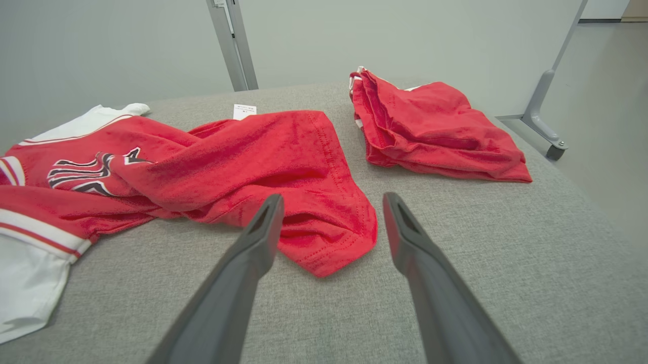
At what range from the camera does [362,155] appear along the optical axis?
0.27 meters

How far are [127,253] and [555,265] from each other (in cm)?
33.3

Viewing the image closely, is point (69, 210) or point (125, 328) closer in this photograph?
point (125, 328)

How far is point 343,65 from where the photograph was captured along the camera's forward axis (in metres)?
0.75

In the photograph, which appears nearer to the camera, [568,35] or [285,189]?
[285,189]

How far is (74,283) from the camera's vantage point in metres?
0.18

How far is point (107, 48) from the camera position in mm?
641

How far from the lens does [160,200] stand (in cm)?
18.3

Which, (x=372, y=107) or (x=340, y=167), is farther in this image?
(x=372, y=107)

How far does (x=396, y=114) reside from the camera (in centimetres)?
23.6

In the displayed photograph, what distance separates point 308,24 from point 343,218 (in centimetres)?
66.1

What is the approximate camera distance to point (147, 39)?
640mm

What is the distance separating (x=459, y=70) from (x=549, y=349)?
83.7 centimetres

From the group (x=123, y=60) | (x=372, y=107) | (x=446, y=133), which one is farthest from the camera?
(x=123, y=60)

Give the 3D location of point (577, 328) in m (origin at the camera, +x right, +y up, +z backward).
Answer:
(0.168, -0.097, -0.152)

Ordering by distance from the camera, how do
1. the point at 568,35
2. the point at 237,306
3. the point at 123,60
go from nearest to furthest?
the point at 237,306
the point at 123,60
the point at 568,35

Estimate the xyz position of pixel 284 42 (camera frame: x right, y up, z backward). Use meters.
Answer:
(-0.108, 0.392, -0.693)

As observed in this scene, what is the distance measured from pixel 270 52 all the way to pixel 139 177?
2.112 ft

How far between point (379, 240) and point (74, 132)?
43.7cm

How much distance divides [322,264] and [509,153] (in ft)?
0.65

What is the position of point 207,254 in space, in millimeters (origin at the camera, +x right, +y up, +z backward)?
(-90, -57, -194)

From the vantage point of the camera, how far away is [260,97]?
41.0 cm

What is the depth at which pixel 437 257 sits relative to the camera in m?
0.07
